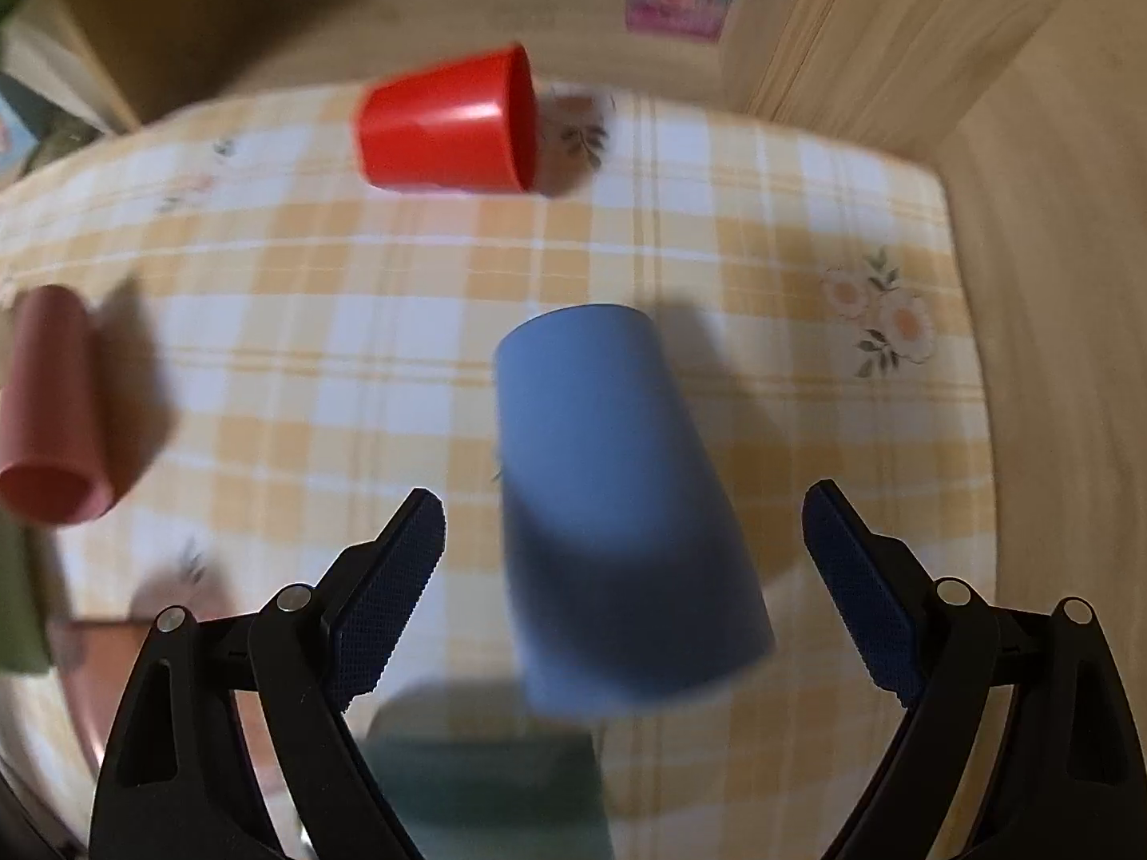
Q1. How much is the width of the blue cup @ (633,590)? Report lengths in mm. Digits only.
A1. 55

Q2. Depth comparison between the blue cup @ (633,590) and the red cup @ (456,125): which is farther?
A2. red cup

